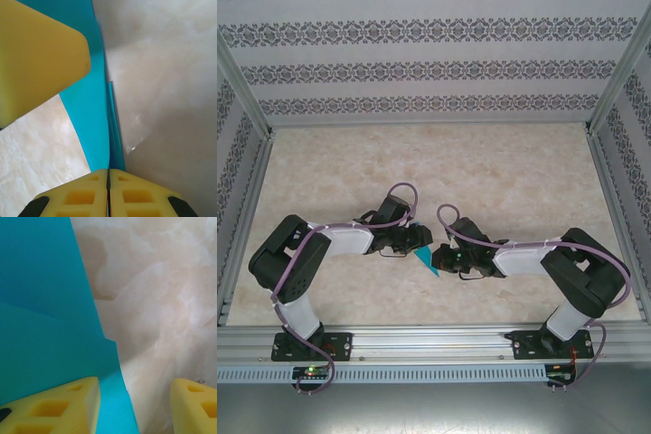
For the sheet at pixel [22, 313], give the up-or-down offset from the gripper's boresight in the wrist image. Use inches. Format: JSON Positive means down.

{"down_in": -1.7}

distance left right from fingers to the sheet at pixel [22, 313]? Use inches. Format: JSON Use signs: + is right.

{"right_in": -1.4}

